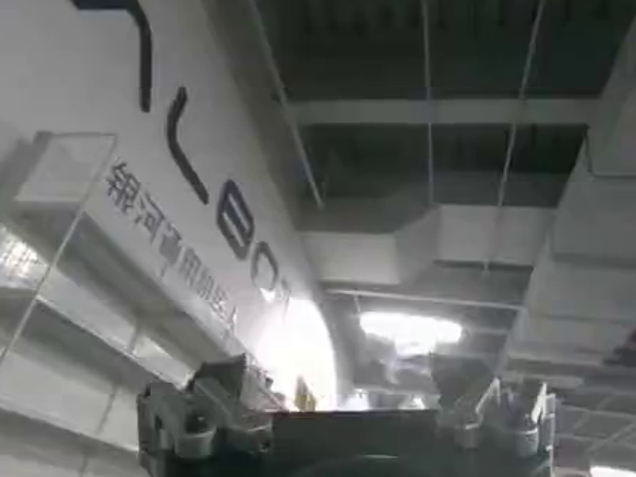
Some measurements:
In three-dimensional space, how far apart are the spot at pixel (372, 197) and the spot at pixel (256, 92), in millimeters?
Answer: 1772 millimeters
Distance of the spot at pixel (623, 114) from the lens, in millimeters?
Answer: 2644 millimeters
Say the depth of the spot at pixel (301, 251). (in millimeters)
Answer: 5185 millimeters
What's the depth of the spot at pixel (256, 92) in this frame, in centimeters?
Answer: 367.0 centimeters
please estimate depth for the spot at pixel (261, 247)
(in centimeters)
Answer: 407.8 centimeters
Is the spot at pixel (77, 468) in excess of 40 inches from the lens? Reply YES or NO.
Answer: YES
